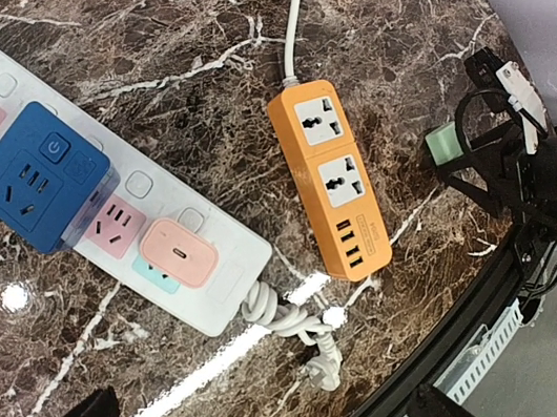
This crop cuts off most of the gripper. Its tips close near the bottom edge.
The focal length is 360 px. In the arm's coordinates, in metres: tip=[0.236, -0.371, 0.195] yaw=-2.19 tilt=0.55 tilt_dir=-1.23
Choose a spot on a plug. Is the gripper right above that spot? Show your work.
Plug: pixel (307, 116)
Going straight down, the gripper lands at: (192, 310)
Offset right in the picture ≈ 0.087 m
Offset up in the picture ≈ 0.137 m
Picture right, in the arm's axes = (cos(yaw), sin(yaw)) = (cos(-2.19), sin(-2.19)) = (-0.580, -0.814)
Picture up, in the arm's axes = (-sin(yaw), cos(yaw)) = (0.814, -0.580)
Move = offset right * picture right + offset up * picture up = 0.087 * (-0.580, -0.814) + 0.137 * (0.814, -0.580) = (0.061, -0.150) m
New position = tip + move = (0.236, -0.371) + (0.061, -0.150) = (0.297, -0.521) m
Distance to move = sqrt(0.061^2 + (-0.150)^2) = 0.162 m
Lined up (within 0.02 m)? 0.162 >= 0.02, so no
